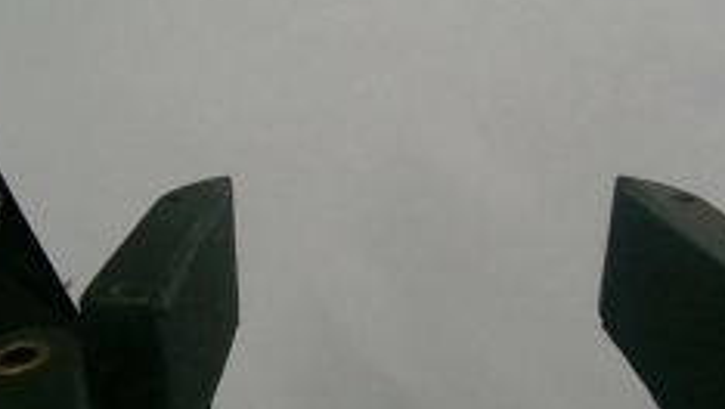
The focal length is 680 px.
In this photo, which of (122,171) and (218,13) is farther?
(218,13)

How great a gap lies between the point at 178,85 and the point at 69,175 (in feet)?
0.18

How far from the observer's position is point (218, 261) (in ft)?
0.29

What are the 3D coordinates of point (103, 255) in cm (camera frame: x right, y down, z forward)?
(-9.3, 1.8, 24.3)

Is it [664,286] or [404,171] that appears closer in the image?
[664,286]

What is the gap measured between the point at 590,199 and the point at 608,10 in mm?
83

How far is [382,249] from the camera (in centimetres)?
22.5

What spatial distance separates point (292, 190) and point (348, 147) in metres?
0.03

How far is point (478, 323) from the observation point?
208mm

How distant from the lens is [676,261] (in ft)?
0.27

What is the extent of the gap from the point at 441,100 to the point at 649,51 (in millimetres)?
77

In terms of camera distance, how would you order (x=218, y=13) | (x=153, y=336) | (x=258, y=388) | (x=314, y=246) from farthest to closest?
(x=218, y=13), (x=314, y=246), (x=258, y=388), (x=153, y=336)

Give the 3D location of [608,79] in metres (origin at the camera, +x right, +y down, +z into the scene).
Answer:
(0.089, -0.045, 0.242)

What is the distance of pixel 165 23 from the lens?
0.29m

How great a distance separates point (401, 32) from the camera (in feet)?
0.88

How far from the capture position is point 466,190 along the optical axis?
0.756ft

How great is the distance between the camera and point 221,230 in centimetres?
9.1

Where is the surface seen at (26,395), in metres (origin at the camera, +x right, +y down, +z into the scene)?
(-0.031, 0.018, 0.062)

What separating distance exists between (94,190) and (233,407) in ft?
0.34

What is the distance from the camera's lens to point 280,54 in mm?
274

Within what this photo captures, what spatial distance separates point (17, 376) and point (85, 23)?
273 mm

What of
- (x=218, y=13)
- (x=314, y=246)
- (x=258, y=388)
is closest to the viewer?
(x=258, y=388)

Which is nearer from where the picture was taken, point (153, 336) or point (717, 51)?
point (153, 336)
